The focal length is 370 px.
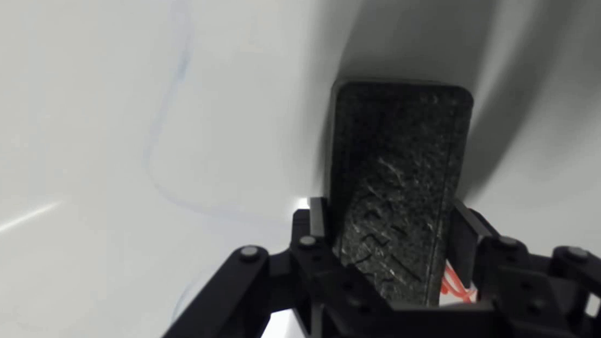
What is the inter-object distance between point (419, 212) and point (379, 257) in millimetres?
25

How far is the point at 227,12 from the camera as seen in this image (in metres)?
0.158

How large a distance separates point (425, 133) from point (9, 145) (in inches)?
7.65

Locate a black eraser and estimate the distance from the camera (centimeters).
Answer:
(399,141), 14.0 centimeters

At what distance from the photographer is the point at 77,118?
0.588ft

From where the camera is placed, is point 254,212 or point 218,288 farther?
point 254,212

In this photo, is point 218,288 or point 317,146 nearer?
point 218,288

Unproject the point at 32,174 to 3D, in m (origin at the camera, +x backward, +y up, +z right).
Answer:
(-0.189, -0.003, -0.134)

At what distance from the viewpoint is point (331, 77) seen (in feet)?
0.534

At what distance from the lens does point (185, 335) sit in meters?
0.086

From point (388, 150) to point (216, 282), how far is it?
78 mm

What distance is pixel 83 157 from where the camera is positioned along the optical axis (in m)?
0.185

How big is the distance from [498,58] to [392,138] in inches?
2.36

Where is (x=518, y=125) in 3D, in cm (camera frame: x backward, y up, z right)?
(-16.1, 1.9, 9.6)

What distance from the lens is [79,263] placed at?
8.02 inches

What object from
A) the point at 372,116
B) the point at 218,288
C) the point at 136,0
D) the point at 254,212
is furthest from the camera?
the point at 254,212

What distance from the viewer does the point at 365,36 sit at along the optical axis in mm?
155

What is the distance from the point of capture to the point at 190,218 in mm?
191
